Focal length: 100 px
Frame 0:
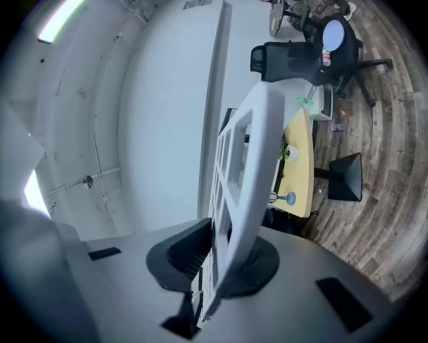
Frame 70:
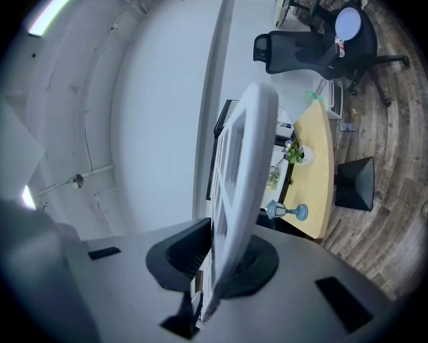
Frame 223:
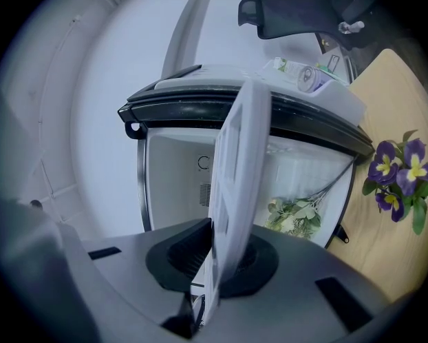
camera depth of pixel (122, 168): 0.6 m
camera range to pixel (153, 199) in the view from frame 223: 0.2 m
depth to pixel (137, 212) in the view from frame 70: 1.5 m
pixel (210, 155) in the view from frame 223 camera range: 0.3 m
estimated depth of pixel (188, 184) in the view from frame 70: 1.2 m
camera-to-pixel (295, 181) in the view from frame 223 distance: 0.3 m
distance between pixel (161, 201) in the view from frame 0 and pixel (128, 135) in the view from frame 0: 1.2 m
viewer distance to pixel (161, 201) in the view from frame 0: 1.5 m
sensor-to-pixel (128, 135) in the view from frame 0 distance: 1.3 m
